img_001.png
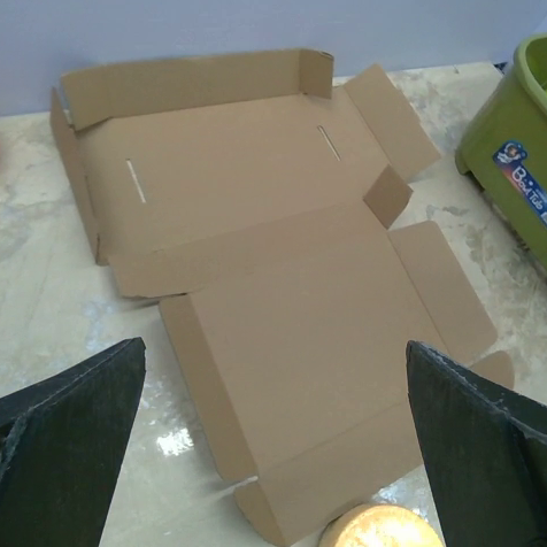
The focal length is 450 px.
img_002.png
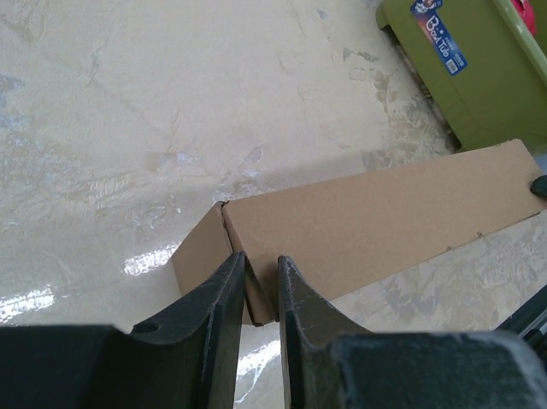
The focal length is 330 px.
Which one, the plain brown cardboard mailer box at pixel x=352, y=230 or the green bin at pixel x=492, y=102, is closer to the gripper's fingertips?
The plain brown cardboard mailer box.
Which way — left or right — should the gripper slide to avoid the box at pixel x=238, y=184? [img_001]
Right.
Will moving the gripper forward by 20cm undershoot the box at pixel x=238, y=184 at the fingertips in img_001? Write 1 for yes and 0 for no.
1
